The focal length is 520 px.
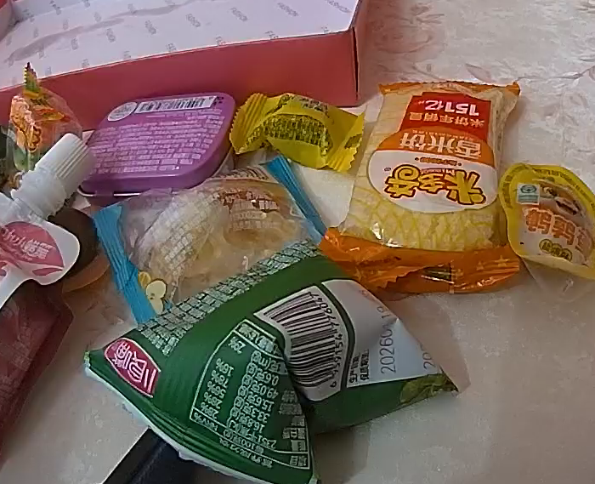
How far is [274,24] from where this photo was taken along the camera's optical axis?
24.6cm

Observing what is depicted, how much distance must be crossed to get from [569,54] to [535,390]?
0.554ft

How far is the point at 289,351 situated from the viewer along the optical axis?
0.300 ft

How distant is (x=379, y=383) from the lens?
0.335 feet

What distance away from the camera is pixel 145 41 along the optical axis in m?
0.26

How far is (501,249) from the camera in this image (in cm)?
11.7

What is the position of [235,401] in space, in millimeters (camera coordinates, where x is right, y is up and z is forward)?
(-12, -28, 91)

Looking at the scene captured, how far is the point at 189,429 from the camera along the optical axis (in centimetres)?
9.3

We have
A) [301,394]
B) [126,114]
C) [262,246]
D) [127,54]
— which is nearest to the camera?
[301,394]

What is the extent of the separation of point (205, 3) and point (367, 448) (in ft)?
0.85

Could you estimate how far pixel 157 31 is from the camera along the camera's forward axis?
264 mm

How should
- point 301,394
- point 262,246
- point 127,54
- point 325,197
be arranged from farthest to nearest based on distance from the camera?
point 127,54 > point 325,197 > point 262,246 > point 301,394

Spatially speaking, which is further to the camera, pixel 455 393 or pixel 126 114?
pixel 126 114

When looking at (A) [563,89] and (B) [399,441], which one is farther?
(A) [563,89]

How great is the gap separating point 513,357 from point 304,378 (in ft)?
0.18

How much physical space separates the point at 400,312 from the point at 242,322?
0.05m

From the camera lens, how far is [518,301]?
0.13m

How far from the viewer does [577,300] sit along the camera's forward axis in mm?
123

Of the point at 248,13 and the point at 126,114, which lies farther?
the point at 248,13

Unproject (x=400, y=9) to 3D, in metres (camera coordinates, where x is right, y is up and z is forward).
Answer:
(0.048, 0.121, 0.248)

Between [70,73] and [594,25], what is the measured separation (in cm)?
24.6

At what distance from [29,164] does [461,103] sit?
14.6 centimetres

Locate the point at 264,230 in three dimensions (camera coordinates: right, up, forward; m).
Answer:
(-0.009, 0.003, 0.136)
